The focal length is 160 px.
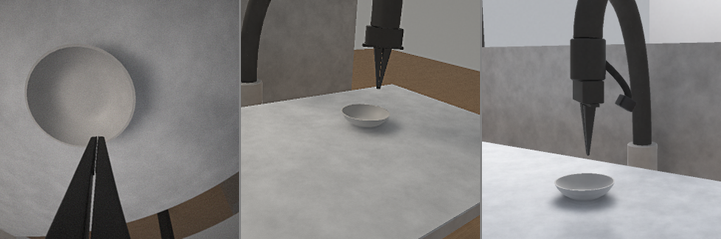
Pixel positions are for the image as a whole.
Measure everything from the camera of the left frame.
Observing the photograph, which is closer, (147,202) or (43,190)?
(43,190)

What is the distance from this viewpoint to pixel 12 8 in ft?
0.413

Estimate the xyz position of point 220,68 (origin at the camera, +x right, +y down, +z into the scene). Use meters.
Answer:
(0.141, -0.070, 0.181)

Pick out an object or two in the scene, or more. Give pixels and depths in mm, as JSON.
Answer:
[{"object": "bowl", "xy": [79, 95], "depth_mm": 189}]

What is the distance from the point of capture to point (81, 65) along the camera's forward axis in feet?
0.556

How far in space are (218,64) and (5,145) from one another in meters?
0.368

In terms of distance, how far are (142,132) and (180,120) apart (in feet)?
0.199

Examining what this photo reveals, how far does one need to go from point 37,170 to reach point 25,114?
127 millimetres

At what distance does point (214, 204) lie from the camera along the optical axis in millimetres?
2065

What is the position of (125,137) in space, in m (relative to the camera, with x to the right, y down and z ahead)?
(0.009, 0.027, 0.232)

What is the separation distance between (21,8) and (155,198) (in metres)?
0.427

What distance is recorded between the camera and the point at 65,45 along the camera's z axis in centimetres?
13.2

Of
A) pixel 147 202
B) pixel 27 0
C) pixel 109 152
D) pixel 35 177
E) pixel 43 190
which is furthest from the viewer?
pixel 147 202

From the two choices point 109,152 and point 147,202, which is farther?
point 147,202

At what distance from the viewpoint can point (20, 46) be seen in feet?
0.503

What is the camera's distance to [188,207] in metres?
1.970

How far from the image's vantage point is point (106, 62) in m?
0.157

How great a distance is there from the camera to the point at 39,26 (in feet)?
0.472
